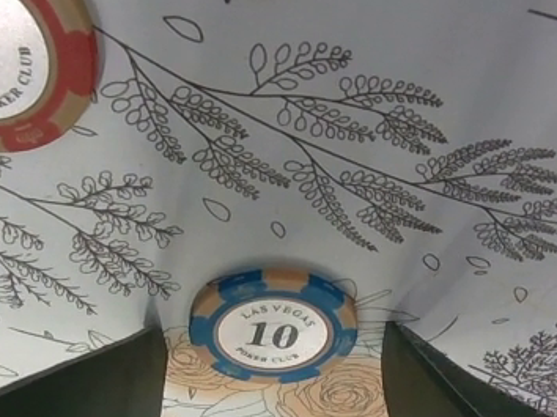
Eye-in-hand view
direct distance pixel (117, 326)–pixel (287, 280) (cm): 4.4
camera range to pixel (342, 224) (cm): 12.6
distance camera to pixel (216, 30) (cm): 10.0
depth reading for pixel (177, 24) (cm): 9.9
camera depth of pixel (117, 326) (cm): 14.5
